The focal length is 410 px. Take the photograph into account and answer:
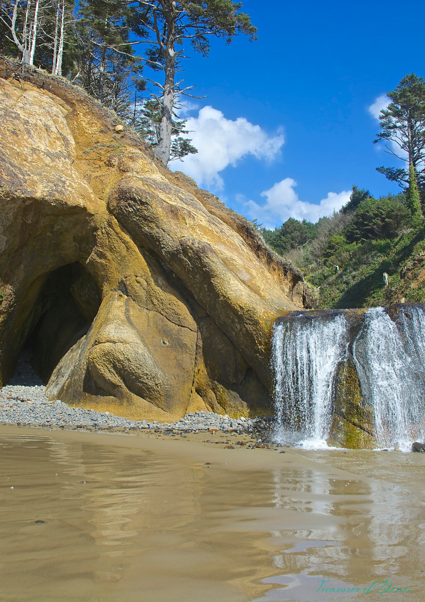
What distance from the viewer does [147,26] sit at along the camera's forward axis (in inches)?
718

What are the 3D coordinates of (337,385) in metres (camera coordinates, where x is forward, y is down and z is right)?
(8.52, 1.73, 2.57)

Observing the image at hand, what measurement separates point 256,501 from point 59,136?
11.6m

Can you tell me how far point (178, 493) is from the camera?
10.5ft

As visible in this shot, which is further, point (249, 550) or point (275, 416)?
point (275, 416)

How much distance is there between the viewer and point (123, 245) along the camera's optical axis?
11031 millimetres

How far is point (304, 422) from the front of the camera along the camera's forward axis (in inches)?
342

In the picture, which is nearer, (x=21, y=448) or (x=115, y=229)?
(x=21, y=448)

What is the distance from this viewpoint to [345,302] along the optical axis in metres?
28.2

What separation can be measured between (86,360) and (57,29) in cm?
1993

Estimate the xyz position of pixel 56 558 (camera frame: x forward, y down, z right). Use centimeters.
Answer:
(192, 119, -72)

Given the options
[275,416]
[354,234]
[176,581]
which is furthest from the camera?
[354,234]

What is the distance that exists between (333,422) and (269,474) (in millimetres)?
4307

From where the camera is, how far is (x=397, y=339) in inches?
343

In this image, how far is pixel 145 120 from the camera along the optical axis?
32.5 metres

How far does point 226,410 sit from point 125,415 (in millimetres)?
2397

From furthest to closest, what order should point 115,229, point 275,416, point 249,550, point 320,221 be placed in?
point 320,221
point 115,229
point 275,416
point 249,550

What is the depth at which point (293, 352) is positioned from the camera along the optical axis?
9.35 m

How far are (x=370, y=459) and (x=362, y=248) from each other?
97.3ft

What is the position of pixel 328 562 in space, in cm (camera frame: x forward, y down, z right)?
(205, 130, 57)

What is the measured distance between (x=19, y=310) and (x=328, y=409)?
8.20 meters

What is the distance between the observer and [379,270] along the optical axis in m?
27.2
